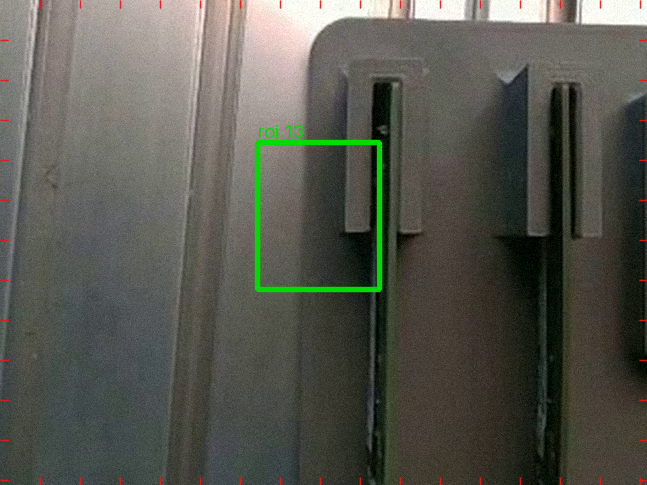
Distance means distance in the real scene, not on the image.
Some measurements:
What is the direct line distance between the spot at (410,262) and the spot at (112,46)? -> 8.8 centimeters
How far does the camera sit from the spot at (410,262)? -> 18.3 centimeters
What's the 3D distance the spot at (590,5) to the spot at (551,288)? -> 7.2 centimeters
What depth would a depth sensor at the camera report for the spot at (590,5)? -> 18.9 centimeters
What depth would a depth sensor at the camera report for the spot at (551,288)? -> 16.9 centimeters
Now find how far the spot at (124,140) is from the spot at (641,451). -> 13.9 centimeters
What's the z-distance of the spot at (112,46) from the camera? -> 19.4 centimeters
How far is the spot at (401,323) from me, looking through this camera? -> 18.3 centimeters
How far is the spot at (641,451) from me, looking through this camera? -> 18.1 centimeters
